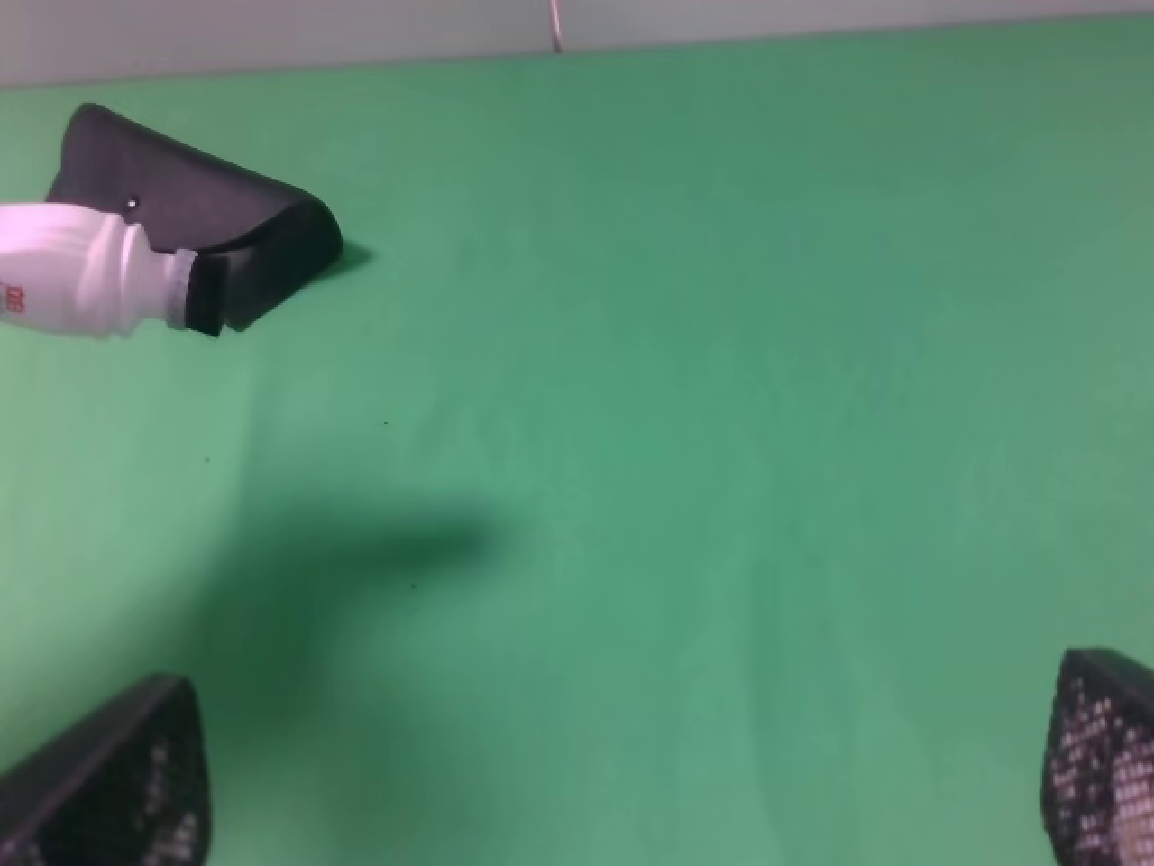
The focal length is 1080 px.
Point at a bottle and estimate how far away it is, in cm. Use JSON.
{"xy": [73, 293], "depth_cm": 33.2}
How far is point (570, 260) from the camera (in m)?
0.54
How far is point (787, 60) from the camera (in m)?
0.63
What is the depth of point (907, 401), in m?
0.46
